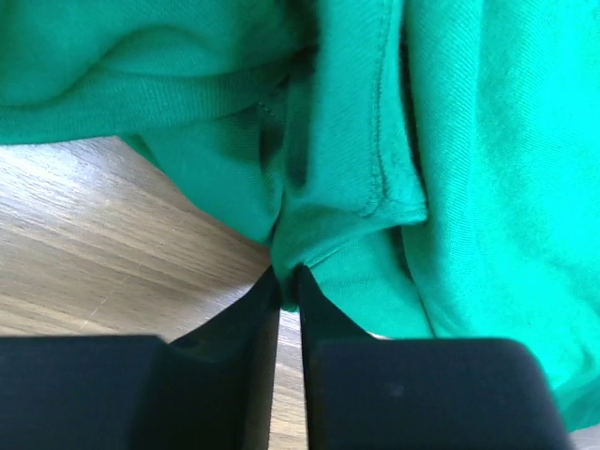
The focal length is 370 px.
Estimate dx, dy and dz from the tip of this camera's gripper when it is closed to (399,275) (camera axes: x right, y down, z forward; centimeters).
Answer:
(4.7, 0.3, 0.4)

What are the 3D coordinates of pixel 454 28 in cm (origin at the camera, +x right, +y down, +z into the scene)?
(3.2, -4.3, 7.7)

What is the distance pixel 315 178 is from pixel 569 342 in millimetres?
191

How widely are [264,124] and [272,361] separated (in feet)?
0.261

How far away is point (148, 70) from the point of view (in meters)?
0.086

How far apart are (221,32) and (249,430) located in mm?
86

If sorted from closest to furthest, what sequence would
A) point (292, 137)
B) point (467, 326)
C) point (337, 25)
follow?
point (337, 25), point (292, 137), point (467, 326)

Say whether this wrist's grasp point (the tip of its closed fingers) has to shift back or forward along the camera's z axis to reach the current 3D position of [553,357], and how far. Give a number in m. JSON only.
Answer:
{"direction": "forward", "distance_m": 0.052}

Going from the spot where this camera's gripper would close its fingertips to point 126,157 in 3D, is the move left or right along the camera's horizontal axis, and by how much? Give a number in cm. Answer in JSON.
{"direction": "left", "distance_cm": 5.2}

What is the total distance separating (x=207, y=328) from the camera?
0.085m

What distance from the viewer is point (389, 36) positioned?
7.4 cm

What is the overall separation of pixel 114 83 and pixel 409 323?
0.494 feet

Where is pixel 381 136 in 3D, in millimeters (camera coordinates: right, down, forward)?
(19, -22, 87)

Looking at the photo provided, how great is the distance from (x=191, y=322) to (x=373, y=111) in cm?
11.2

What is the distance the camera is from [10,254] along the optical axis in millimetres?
120

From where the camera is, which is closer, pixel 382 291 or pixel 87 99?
pixel 87 99

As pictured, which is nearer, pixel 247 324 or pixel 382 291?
pixel 247 324

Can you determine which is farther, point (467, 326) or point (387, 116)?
point (467, 326)

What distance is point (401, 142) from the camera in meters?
0.094

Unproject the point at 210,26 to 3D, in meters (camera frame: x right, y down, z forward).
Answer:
(-0.020, -0.043, 0.077)

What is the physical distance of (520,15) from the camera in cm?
9.1

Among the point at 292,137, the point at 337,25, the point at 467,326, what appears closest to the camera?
the point at 337,25

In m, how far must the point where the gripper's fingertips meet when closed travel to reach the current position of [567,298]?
0.133

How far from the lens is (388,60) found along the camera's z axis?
0.255ft

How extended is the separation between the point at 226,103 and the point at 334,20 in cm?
3.6

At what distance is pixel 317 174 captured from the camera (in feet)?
0.304

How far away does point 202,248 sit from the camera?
0.457ft
